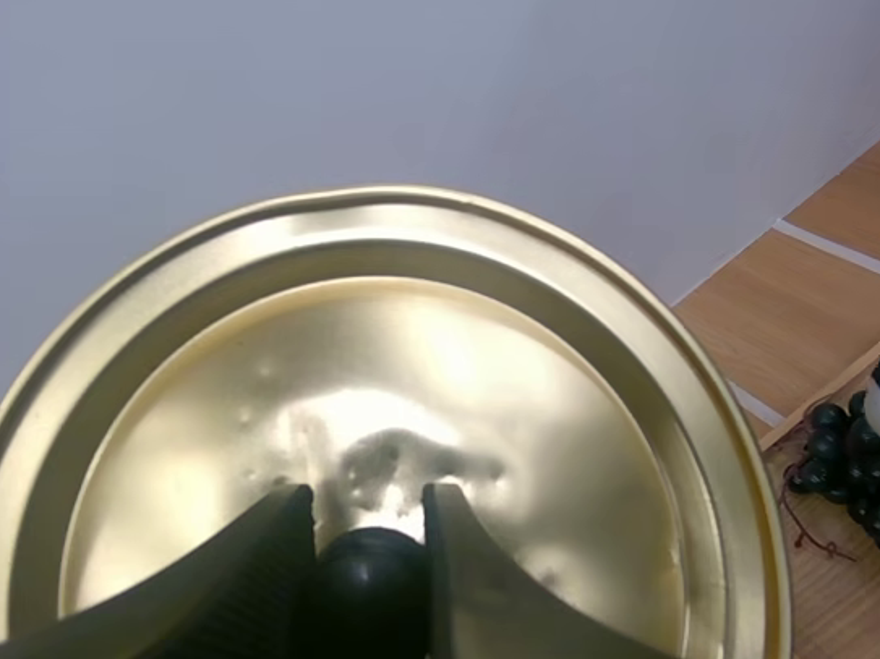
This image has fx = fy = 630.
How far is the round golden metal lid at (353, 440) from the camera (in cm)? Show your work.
Physical size ≈ 16.0 cm
Edges: (1, 405), (766, 482)
Size in the image = √((766 - 1)² + (482 - 405)²) = 769 px
Distance from the camera = focal length × physical size / size in the image = 630 × 16.0 / 769 = 13.1 cm
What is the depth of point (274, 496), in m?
0.116
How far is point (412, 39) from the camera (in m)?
0.317
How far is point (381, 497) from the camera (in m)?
0.141
